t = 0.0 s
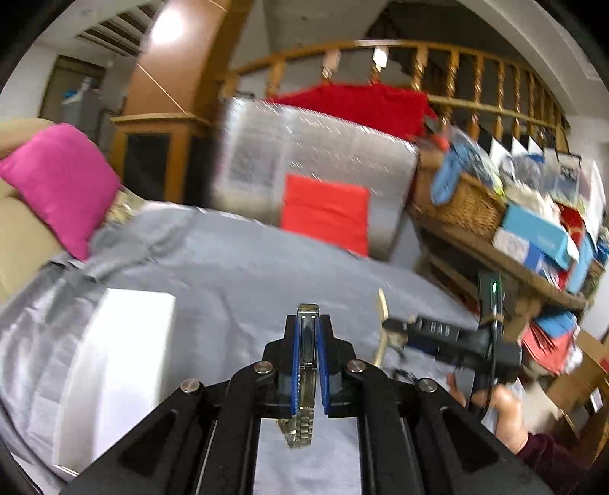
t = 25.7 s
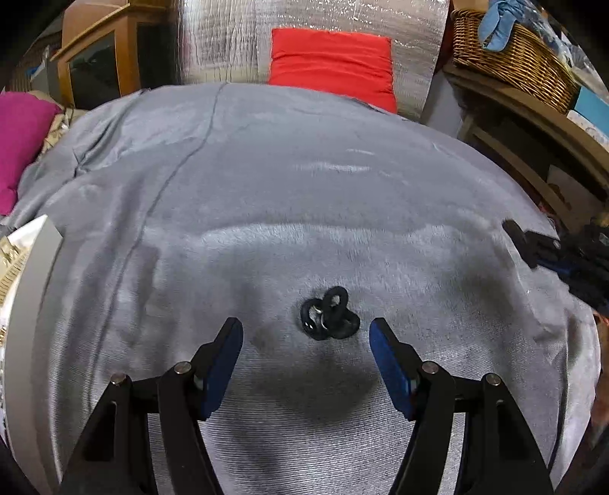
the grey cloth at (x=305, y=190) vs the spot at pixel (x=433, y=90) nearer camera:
The grey cloth at (x=305, y=190).
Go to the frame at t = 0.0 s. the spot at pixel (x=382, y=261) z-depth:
1246 mm.
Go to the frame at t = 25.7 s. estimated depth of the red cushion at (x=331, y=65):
513 mm.
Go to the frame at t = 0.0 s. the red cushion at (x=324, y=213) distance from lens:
998 mm.
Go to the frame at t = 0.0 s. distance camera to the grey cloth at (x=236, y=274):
598 mm.
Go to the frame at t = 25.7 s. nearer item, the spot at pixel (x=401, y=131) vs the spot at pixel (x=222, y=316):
The spot at pixel (x=222, y=316).
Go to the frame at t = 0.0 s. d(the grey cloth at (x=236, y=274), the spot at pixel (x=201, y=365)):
319 mm.
